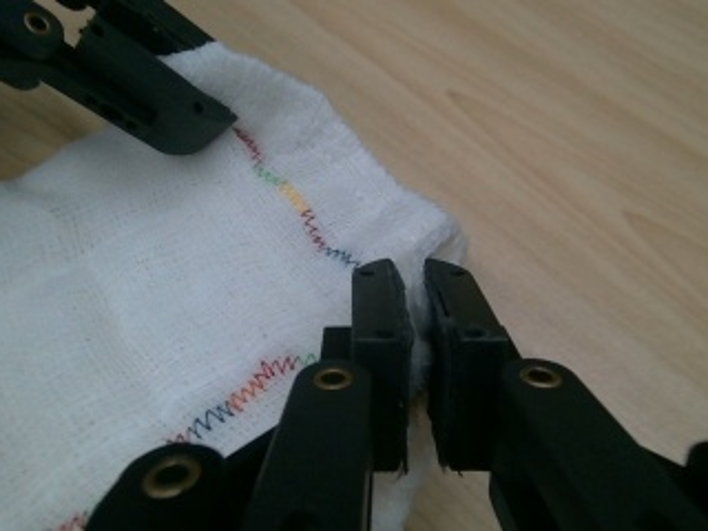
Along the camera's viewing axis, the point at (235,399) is 10 centimetres out.
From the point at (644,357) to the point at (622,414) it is 2 centimetres.
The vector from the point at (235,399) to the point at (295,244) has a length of 5 centimetres.
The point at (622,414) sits 12 centimetres from the camera.
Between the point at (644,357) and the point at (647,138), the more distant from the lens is the point at (647,138).
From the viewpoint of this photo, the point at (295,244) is 13 centimetres away.
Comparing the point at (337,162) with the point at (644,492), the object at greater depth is the point at (337,162).
